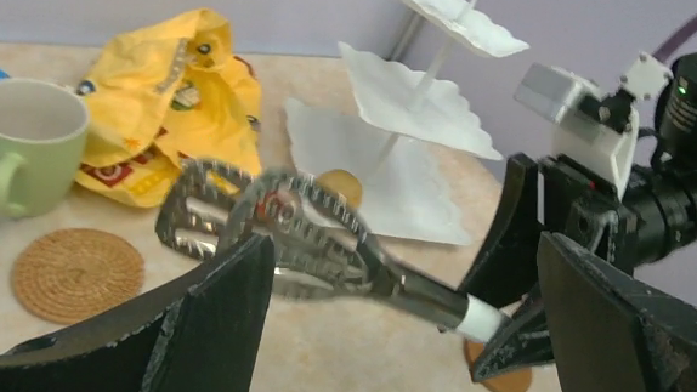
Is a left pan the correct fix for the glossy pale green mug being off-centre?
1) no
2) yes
2
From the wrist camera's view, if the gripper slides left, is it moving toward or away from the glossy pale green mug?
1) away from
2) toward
2
